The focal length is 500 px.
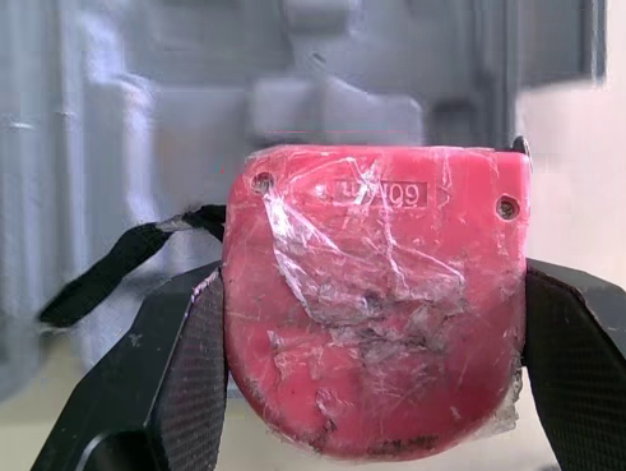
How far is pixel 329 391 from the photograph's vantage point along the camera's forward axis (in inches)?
3.46

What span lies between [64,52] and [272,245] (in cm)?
8.4

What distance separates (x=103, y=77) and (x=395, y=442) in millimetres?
116

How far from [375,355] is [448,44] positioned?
9.7 centimetres

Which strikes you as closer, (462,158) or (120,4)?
(462,158)

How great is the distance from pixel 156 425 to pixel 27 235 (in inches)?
3.50

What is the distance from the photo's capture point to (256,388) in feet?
0.292

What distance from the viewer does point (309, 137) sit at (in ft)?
0.449

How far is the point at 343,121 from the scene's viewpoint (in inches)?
5.30

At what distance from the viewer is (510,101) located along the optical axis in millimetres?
134

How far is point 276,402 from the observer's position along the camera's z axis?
88mm

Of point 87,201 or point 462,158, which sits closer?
point 462,158

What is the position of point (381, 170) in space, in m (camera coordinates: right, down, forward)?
(0.013, -0.012, 0.093)

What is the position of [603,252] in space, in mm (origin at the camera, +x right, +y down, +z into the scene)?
(91, 5, 154)

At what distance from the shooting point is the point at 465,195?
0.301ft

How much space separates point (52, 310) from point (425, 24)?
127 millimetres

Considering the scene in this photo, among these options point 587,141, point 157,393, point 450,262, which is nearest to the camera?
point 157,393

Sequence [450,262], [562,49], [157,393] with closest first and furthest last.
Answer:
[157,393], [450,262], [562,49]

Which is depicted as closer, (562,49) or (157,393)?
(157,393)

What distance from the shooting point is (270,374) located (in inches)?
3.50

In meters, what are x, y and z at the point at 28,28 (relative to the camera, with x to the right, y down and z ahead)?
(-0.071, -0.051, 0.126)

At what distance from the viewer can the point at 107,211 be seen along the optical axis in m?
0.133

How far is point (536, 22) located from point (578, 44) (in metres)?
0.013
